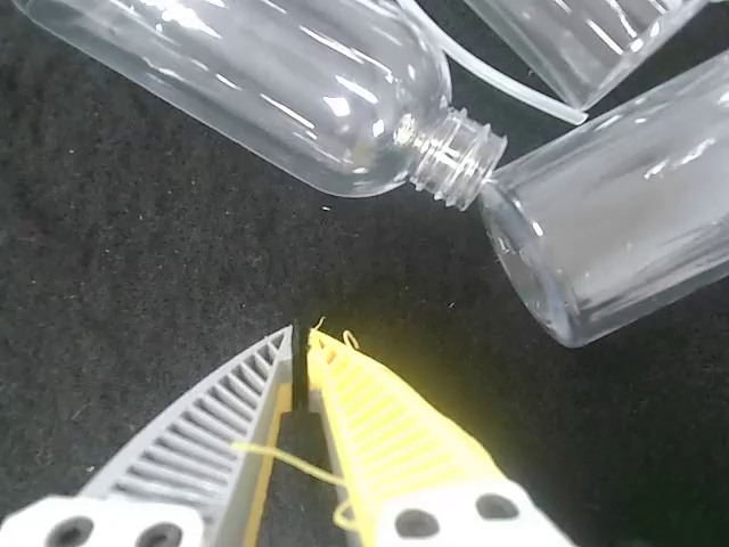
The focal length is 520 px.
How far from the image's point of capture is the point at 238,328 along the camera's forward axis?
0.153 metres

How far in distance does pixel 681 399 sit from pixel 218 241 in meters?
0.140

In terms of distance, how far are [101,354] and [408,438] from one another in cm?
10.2

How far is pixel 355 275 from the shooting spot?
15.2cm

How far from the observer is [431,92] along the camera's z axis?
125 mm

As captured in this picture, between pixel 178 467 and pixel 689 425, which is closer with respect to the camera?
pixel 178 467

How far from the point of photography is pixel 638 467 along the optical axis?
144mm

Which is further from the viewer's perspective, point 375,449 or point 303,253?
point 303,253

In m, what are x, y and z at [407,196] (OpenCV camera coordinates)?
(0.017, -0.020, 0.152)

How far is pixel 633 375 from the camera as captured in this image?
0.480ft

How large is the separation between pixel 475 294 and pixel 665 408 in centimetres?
6.1

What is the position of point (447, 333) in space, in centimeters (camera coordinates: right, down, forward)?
(2.8, 2.0, 14.9)

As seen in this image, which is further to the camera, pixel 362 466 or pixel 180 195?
pixel 180 195

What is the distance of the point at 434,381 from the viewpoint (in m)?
0.149

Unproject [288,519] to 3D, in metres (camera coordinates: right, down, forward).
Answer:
(-0.018, 0.073, 0.150)

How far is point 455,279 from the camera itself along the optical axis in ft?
0.493

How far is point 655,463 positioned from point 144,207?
165 millimetres

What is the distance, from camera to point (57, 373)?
6.11 inches

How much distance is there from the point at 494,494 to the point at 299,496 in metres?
0.084

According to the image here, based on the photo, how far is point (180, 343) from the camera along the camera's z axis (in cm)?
15.4
